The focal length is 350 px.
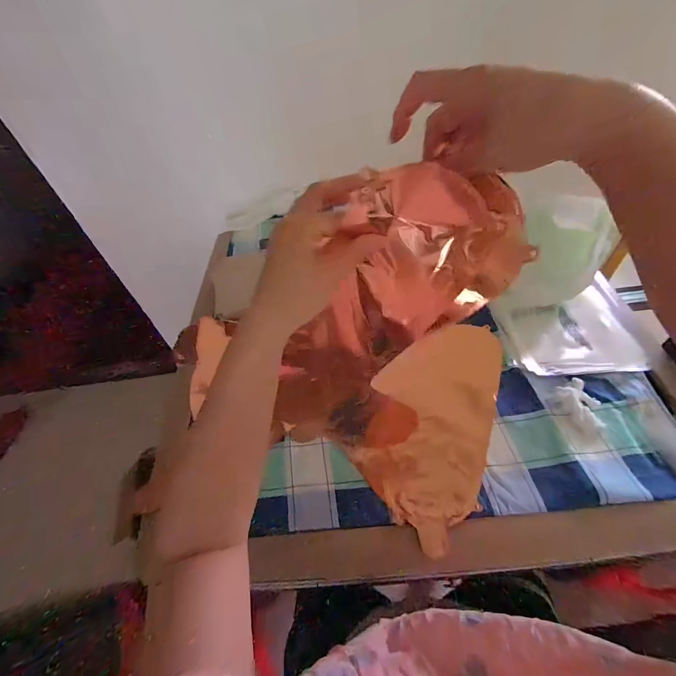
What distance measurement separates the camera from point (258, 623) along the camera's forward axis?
374 millimetres

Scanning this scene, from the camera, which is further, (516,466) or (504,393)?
(504,393)

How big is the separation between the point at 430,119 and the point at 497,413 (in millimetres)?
482

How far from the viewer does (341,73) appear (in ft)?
2.514

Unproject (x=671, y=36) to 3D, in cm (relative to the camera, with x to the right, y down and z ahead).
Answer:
(90.1, -81.5, 93.7)

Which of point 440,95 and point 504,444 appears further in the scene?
point 504,444

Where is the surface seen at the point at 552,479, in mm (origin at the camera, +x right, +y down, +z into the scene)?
(322, 211, 519)

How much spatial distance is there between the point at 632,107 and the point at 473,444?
1.541 ft

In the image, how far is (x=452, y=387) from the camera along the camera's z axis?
2.017ft

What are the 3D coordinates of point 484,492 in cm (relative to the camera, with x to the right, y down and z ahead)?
(22.0, 23.0, 51.7)

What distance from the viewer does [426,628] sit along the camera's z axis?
0.365 m

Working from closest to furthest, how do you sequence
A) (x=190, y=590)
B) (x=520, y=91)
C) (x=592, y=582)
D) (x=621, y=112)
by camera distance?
1. (x=621, y=112)
2. (x=520, y=91)
3. (x=190, y=590)
4. (x=592, y=582)

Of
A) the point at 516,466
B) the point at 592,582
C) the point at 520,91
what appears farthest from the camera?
the point at 516,466

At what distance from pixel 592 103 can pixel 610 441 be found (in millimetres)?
525

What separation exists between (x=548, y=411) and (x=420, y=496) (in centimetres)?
25.9

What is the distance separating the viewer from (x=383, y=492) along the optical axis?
525mm

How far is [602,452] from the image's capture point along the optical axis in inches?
21.12

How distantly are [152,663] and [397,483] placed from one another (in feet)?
1.224

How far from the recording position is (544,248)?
71.2 centimetres

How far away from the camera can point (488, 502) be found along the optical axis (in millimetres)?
508

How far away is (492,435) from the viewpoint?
0.567 metres

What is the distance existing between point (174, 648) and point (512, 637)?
25.9cm

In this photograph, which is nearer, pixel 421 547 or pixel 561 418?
pixel 421 547
